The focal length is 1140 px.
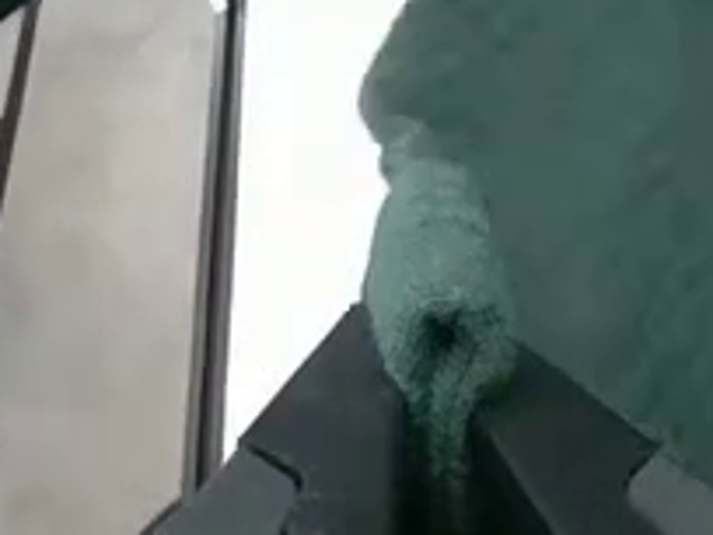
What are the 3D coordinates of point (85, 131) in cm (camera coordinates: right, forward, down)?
(-57.4, 235.4, -29.0)

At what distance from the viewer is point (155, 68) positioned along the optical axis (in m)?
2.26

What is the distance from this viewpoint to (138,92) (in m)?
2.27

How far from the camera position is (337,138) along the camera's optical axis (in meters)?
0.39

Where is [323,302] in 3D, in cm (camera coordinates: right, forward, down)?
(-1.1, 36.5, 1.0)

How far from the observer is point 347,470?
0.236ft

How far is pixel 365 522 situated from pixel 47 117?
100.32 inches

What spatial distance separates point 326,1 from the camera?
42.8 cm

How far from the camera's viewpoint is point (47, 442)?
1.95m

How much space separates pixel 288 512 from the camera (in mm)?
67

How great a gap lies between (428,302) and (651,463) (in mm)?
23

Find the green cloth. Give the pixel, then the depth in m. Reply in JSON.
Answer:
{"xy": [442, 351], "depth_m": 0.089}

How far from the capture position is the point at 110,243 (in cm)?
209.8

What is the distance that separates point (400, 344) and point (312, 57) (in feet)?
1.11
